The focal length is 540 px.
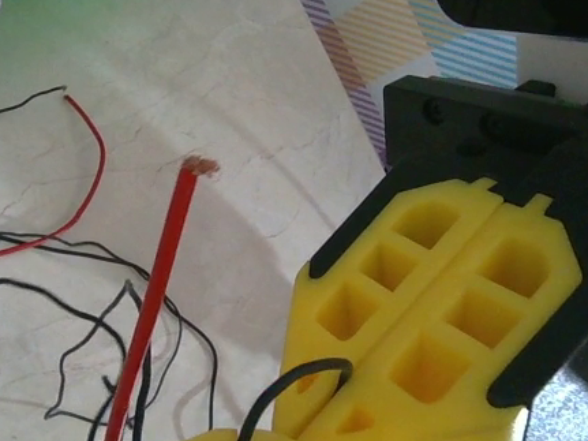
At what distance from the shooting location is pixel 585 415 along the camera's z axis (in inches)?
3.79

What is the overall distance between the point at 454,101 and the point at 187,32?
14.41 inches

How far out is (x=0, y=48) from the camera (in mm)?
310

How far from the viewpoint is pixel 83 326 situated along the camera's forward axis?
0.995 ft

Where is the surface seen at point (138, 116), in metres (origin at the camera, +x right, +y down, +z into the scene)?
(-0.112, -0.074, 0.380)

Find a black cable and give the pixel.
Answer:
(278, 384)

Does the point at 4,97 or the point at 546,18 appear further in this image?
the point at 4,97

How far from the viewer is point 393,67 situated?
2.217 feet

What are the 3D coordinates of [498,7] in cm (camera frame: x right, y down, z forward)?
(3.7, -3.8, 10.3)

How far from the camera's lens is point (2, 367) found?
26.1cm

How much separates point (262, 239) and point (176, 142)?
108mm

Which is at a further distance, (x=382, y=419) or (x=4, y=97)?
(x=4, y=97)

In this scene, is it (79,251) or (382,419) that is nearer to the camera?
(382,419)

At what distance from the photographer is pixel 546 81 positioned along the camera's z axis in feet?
0.424

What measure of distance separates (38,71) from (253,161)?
0.633 ft

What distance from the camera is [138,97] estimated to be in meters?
0.384

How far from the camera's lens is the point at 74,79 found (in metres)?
0.345

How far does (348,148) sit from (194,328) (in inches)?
12.11
